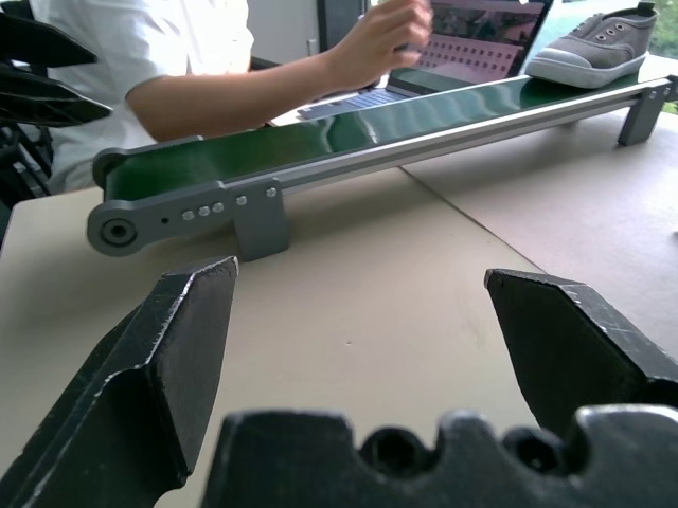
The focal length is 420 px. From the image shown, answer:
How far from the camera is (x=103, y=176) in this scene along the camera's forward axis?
333 mm

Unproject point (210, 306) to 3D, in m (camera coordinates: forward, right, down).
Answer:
(0.084, -0.025, 0.011)

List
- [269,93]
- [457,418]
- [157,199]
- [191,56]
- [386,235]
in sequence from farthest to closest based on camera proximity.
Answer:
1. [191,56]
2. [269,93]
3. [386,235]
4. [157,199]
5. [457,418]

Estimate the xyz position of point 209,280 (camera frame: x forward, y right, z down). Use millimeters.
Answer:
(84, -25, 6)

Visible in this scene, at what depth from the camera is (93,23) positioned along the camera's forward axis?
545 millimetres

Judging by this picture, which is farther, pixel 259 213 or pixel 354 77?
pixel 354 77

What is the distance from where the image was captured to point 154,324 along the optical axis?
6.6cm

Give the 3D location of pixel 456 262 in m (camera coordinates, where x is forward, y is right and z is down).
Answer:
(0.328, 0.095, 0.008)

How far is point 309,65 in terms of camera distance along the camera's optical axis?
516mm

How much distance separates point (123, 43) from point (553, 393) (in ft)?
2.09

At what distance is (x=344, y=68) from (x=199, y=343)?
0.50m

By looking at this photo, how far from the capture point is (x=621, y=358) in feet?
0.20

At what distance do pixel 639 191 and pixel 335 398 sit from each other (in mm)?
359

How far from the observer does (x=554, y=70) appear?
413 millimetres

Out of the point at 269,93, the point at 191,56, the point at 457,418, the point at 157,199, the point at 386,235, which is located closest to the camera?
the point at 457,418

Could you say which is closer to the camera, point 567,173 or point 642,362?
point 642,362

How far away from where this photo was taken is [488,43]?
0.75 meters

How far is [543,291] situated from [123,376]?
73 mm

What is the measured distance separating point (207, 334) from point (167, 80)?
20.92 inches

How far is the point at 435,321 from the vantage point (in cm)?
27.9

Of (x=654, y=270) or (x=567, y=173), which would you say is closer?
(x=654, y=270)

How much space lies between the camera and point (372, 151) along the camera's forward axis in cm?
32.1
